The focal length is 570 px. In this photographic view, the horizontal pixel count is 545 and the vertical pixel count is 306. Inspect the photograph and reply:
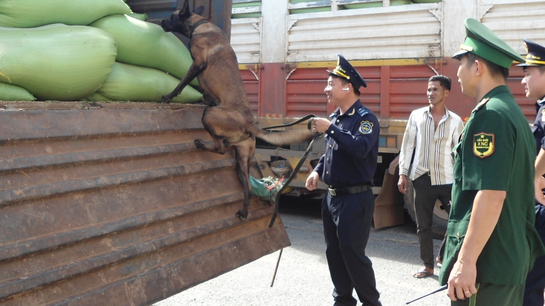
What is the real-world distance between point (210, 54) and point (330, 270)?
60.4 inches

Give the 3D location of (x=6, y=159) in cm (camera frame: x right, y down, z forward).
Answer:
(-101, 2, 219)

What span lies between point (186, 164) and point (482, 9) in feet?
11.8

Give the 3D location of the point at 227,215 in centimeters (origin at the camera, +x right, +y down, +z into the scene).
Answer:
(-24, 34, 311)

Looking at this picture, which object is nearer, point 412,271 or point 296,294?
point 296,294

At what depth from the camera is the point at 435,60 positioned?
5.50 meters

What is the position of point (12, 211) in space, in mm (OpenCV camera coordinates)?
(-966, 215, 2142)

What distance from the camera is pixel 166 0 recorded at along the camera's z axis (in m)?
3.86

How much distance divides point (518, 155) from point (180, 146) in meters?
1.70

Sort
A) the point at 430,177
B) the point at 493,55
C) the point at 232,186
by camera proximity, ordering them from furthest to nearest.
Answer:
1. the point at 430,177
2. the point at 232,186
3. the point at 493,55

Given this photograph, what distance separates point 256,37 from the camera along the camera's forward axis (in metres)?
6.64

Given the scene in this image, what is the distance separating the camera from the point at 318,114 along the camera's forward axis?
632 centimetres

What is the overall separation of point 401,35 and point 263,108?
181cm

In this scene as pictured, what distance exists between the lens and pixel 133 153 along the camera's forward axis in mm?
2693

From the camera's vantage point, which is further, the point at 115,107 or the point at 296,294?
the point at 296,294

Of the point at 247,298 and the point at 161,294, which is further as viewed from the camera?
the point at 247,298

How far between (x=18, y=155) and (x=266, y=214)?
1.53m

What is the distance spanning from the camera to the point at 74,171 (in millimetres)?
2416

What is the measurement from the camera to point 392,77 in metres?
5.77

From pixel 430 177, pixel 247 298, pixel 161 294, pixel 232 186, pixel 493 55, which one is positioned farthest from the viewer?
pixel 430 177

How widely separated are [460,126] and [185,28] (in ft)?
8.10

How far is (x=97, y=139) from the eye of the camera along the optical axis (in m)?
2.60

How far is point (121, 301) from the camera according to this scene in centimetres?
237
